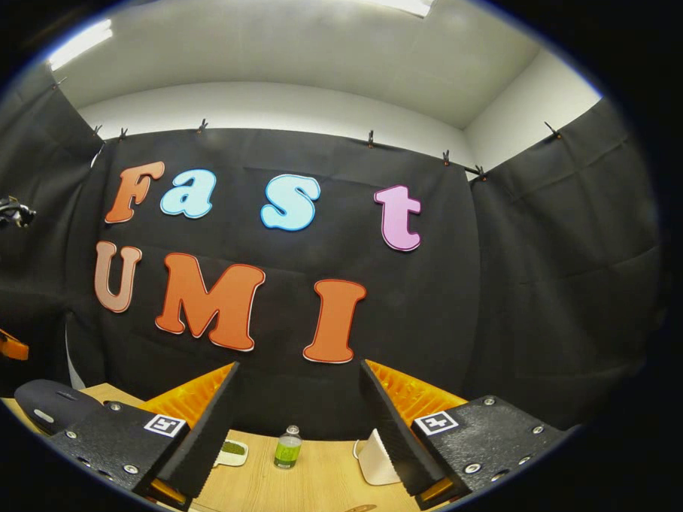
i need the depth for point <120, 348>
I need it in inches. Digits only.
20.7
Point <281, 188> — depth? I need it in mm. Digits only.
807
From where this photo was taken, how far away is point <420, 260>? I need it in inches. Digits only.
32.9
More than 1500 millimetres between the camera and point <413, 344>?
No.
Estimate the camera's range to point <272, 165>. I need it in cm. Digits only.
82.7
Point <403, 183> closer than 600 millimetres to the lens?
No.
